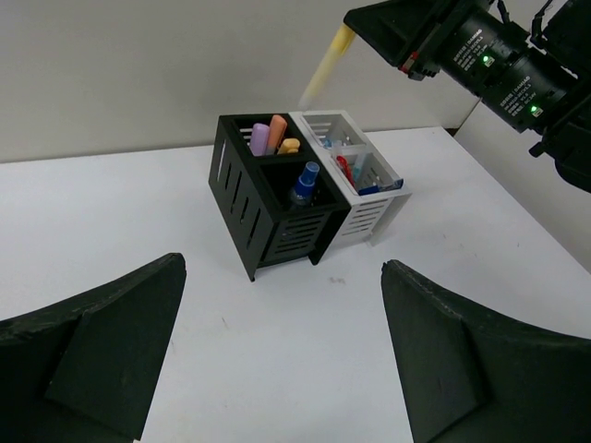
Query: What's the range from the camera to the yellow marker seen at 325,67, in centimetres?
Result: Roughly 40.7 cm from the viewpoint.
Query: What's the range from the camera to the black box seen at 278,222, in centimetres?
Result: Roughly 40.5 cm from the viewpoint.
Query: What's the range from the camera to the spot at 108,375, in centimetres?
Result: Roughly 9.2 cm from the viewpoint.
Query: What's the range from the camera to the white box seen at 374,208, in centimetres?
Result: Roughly 49.1 cm from the viewpoint.
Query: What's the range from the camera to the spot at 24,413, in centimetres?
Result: Roughly 6.7 cm from the viewpoint.
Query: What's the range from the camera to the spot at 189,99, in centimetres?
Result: Roughly 54.8 cm from the viewpoint.
